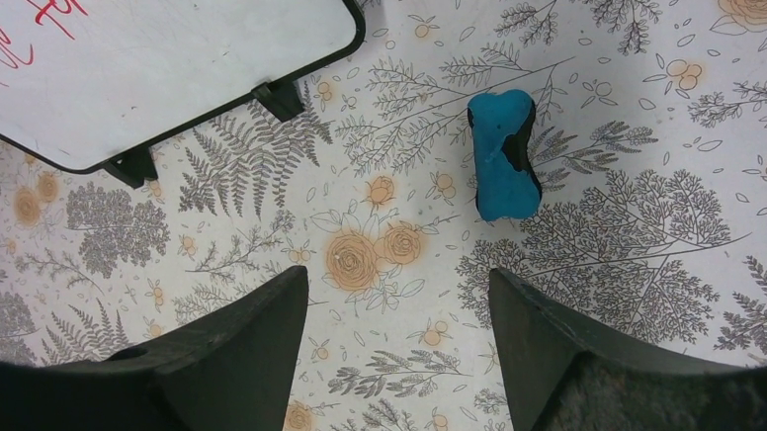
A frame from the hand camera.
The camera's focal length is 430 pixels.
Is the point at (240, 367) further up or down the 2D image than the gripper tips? down
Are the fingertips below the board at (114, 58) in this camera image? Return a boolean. true
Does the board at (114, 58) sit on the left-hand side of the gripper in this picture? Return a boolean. true
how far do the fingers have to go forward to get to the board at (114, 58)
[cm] 16.5
